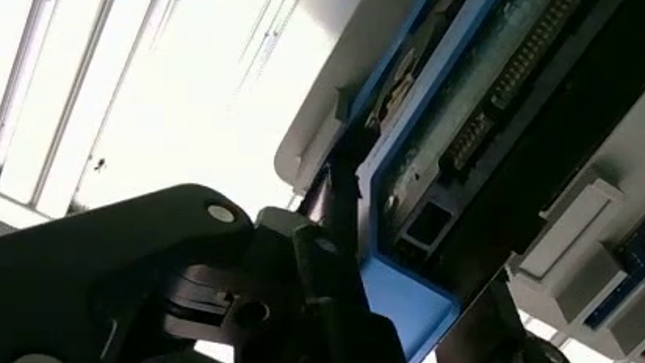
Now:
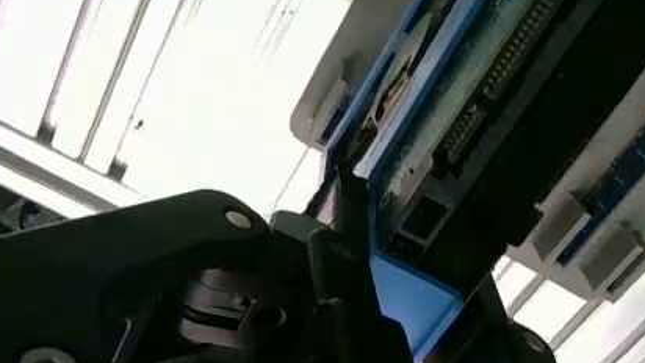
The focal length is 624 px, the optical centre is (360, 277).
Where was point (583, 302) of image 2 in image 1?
[611, 361]
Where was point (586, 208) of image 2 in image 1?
[619, 262]
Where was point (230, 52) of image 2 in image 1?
[204, 82]
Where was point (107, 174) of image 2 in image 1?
hidden
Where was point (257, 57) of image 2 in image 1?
[236, 87]
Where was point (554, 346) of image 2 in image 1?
out of view
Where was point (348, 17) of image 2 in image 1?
[343, 42]
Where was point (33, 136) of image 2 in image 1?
out of view
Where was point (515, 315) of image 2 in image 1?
out of view
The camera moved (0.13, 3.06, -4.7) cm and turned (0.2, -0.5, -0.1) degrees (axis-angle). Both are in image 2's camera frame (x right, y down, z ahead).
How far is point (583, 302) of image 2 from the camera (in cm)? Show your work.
Same point in image 1: (611, 361)
Lens distortion: small
With the camera's turn undone = (611, 361) rotated by (-0.2, 0.5, 0.1) degrees = (617, 364)
Parallax in y = 364 - 302 = 62 px
Pixels from centre = 364 - 277 = 87 px
Depth = (focal length × move down - pixels from centre × move ahead) / parallax = (624 × 3.06 - 87 × (-4.7)) / 62 = (1909.44 - (-408.9)) / 62 = 2318.34 / 62 = 37.4 cm
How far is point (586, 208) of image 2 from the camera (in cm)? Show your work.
Same point in image 1: (619, 262)
Lens distortion: small
With the camera's turn undone = (619, 262) rotated by (-0.2, 0.5, 0.1) degrees = (625, 265)
Parallax in y = 265 - 208 = 57 px
Pixels from centre = 265 - 277 = -12 px
Depth = (focal length × move down - pixels from centre × move ahead) / parallax = (624 × 3.06 - (-12) × (-4.7)) / 57 = (1909.44 - 56.4) / 57 = 1853.04 / 57 = 32.5 cm
